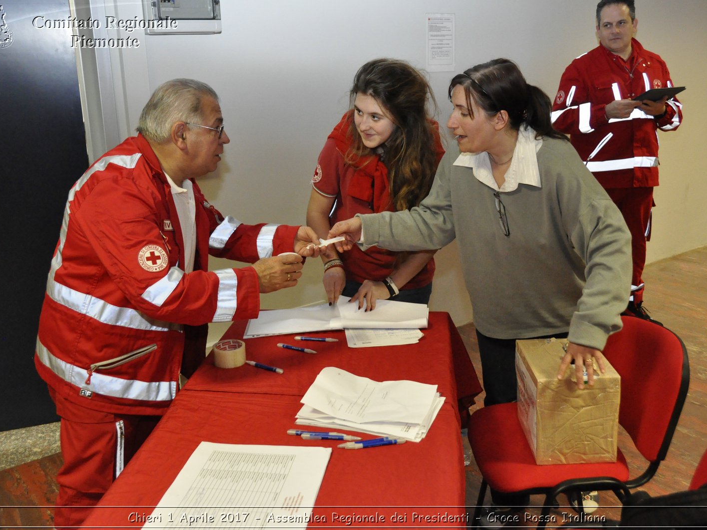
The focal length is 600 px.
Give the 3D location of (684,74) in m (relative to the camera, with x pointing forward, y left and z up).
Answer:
(5.14, -2.86, 1.65)

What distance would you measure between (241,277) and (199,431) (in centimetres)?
47

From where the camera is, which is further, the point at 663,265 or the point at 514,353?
the point at 663,265

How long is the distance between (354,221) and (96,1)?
1686 mm

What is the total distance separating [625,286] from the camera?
1612mm

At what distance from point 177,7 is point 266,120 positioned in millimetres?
712

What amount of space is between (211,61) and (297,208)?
953 millimetres

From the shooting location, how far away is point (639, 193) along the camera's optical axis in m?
4.00

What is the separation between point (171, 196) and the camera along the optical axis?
193cm

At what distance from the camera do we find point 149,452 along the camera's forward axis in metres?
1.43

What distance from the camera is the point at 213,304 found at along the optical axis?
1.75 metres

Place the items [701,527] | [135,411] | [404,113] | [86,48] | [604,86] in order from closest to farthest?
[701,527], [135,411], [404,113], [86,48], [604,86]

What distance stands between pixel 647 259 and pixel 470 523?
4181 mm

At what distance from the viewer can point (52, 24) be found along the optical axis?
2.69 metres

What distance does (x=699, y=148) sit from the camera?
18.1 feet

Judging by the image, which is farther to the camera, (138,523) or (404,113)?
(404,113)

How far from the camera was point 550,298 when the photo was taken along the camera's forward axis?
2012 millimetres

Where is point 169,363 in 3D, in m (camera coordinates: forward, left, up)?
(1.92, 0.58, -0.31)

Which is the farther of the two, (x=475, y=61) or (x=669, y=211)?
(x=669, y=211)

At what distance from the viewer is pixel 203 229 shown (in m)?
2.14

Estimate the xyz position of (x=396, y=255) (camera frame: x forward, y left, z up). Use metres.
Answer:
(2.50, -0.18, 0.04)

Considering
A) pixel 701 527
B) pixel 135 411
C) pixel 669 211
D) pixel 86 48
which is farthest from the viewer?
pixel 669 211

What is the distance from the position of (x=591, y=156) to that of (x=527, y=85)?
2.34 m
